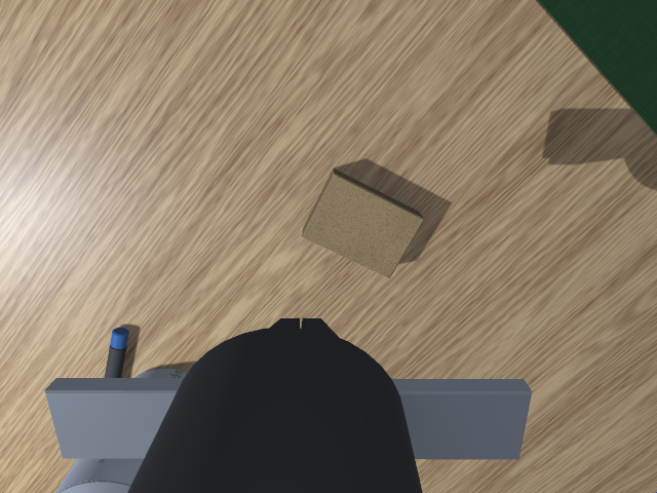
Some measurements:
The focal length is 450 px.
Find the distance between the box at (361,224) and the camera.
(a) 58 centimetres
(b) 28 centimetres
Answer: (b)
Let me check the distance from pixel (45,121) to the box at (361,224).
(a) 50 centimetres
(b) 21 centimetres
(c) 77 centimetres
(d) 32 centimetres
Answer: (b)
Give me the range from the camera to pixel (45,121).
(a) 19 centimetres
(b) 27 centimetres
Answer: (b)
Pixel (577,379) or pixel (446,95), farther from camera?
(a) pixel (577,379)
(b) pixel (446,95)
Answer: (a)
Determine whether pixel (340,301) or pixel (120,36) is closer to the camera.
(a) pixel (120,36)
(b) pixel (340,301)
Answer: (a)
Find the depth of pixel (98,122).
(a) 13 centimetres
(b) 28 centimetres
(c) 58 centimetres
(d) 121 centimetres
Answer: (b)
